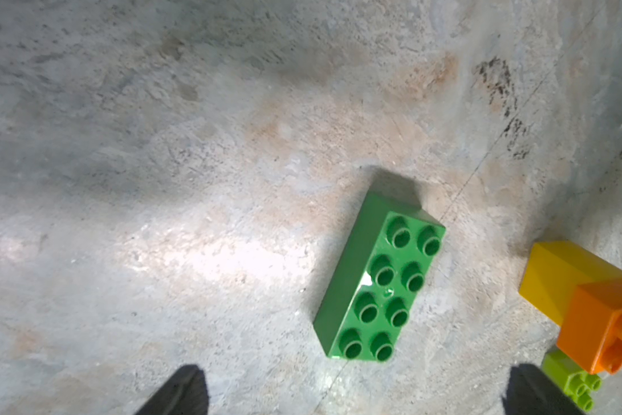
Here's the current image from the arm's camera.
Someone behind the camera is looking at the yellow brick near column 562, row 266. Which way should they turn their head to see the dark green brick near column 395, row 240, left or right?

left

Asked to hand over the left-hand one of the two as seen in the picture, which would you give, the yellow brick near column 562, row 266 or the dark green brick near column 395, row 240?

the dark green brick

